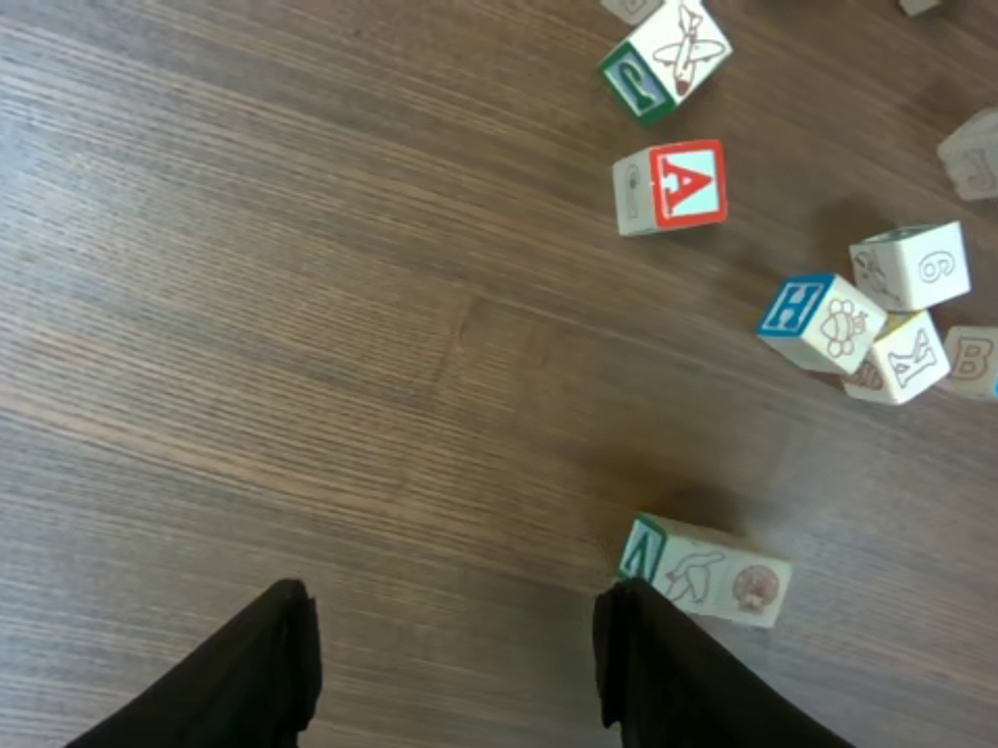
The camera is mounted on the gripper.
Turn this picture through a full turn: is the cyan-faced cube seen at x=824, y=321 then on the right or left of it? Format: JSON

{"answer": "right"}

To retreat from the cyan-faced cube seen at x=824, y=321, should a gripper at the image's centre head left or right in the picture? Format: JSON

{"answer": "left"}

